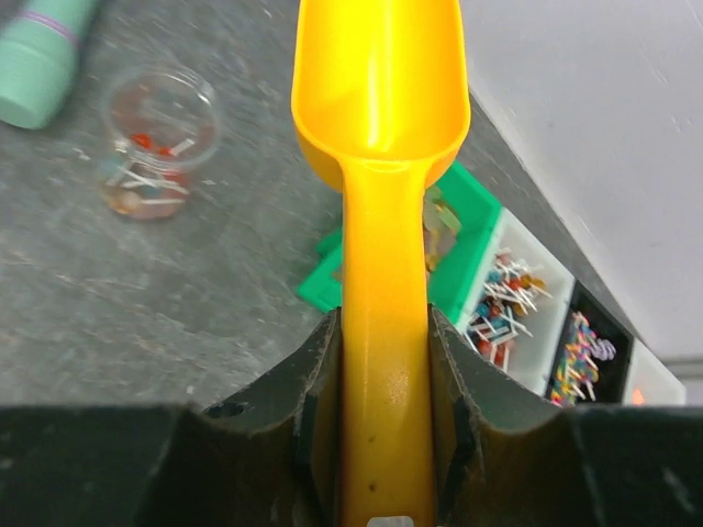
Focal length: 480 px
- What's the straight distance from pixel (11, 96) over to the green bin at (475, 225)? Reply in plain English.
- The actual distance between pixel (11, 96) and the green bin at (475, 225) is close to 37.0 centimetres.
- how far away is pixel (208, 221) from the camera in this shot
Reply in plain English.
- Pixel (208, 221) appears at a camera distance of 39.4 centimetres.
- distance camera pixel (11, 96)
Reply in plain English.
- The distance from the camera to pixel (11, 96) is 31.0 centimetres.
- what is distance of the green bin at (475, 225) to the camera
Reply in plain English.
- The photo places the green bin at (475, 225) at a depth of 46.1 centimetres.
- Tell me the distance between the camera and pixel (252, 365). Reply in plain English.
- Along the camera's viewing axis, pixel (252, 365) is 38.5 centimetres out.
- Estimate depth: pixel (204, 406). Reply in plain English.
- In camera coordinates, pixel (204, 406) has a depth of 36.1 centimetres.
- Estimate the camera's range to pixel (297, 281). Reply in plain English.
- Pixel (297, 281) lies at roughly 42.0 centimetres from the camera.
